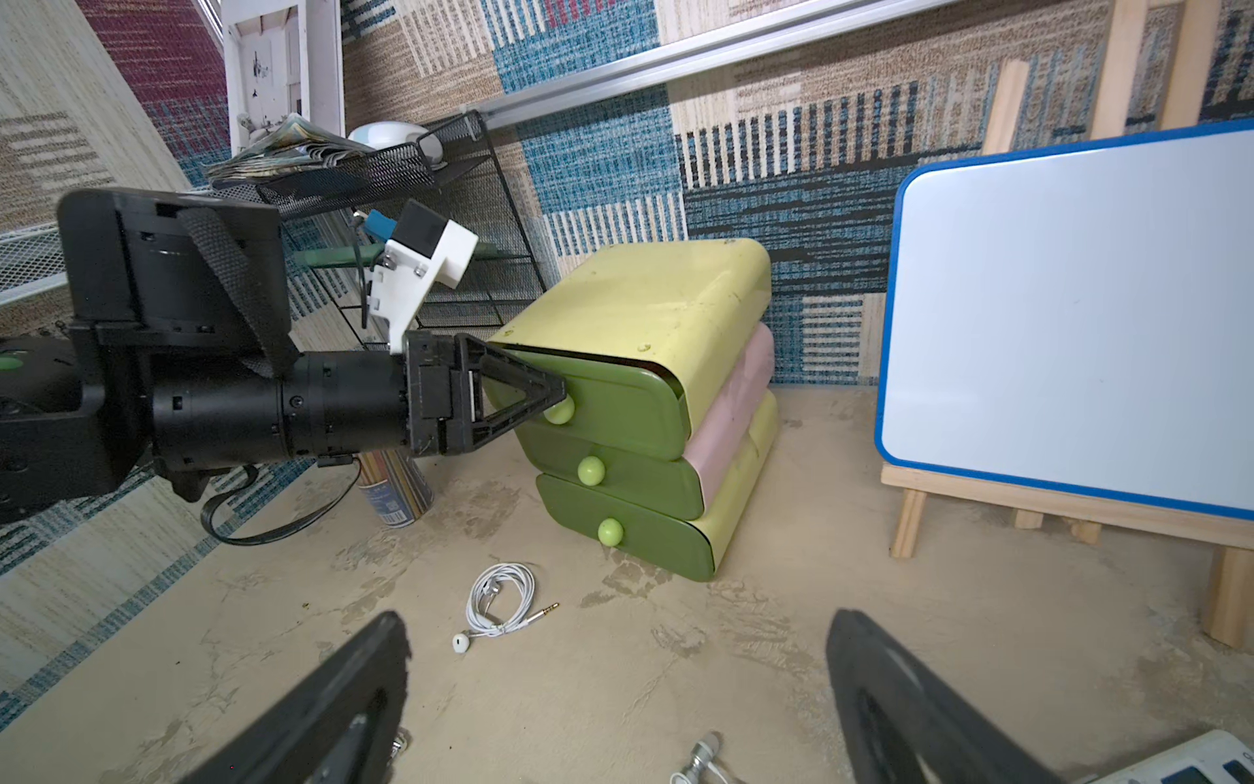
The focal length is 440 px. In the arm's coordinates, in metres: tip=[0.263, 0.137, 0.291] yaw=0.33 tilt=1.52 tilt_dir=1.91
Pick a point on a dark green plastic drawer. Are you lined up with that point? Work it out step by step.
Dark green plastic drawer: pixel (668, 543)
Where the gripper would land if lowered straight down: below the image
Offset right in the image ≈ -0.008 m
Offset up in the image ≈ 0.224 m
Image right, in the arm's axes = (cos(yaw), sin(yaw)) = (cos(0.33), sin(0.33)) = (0.946, 0.324)
Image up, in the arm's axes = (-sin(yaw), cos(yaw)) = (-0.324, 0.946)
Move = offset right × image right + offset up × image up = -0.008 × (0.946, 0.324) + 0.224 × (-0.324, 0.946) = (-0.080, 0.209) m
Target = tip + move = (0.263, 0.137) + (-0.080, 0.209) = (0.183, 0.346) m
Length of the move = √((-0.080)² + 0.209²) = 0.224 m
Lined up (within 0.02 m)? 0.224 ≥ 0.02, so no
